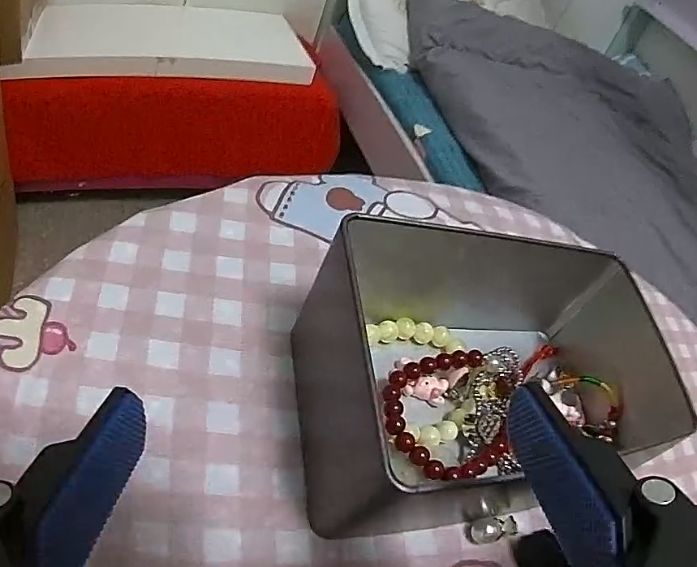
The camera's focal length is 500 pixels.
Q: Report the depth value at pixel (240,382).
A. 19 cm
B. 28 cm
A: A
Q: Say the depth of pixel (85,488).
A. 3 cm
B. 6 cm
C. 8 cm
D. 4 cm
A: C
Q: Tell me the distance from the camera to pixel (398,511).
A. 13 cm
B. 23 cm
A: A
Q: Kindly provide the distance between pixel (133,190) and pixel (132,503).
A. 42 cm
B. 69 cm
C. 113 cm
A: C
Q: From pixel (240,382), how far is pixel (382,95)?
A. 95 cm
B. 54 cm
C. 30 cm
A: A
Q: Which is closer to the camera if you compare pixel (133,190) and pixel (97,545)?
A. pixel (97,545)
B. pixel (133,190)
A: A
Q: How far does the camera sit from pixel (132,503)?
A. 30 cm
B. 15 cm
A: B
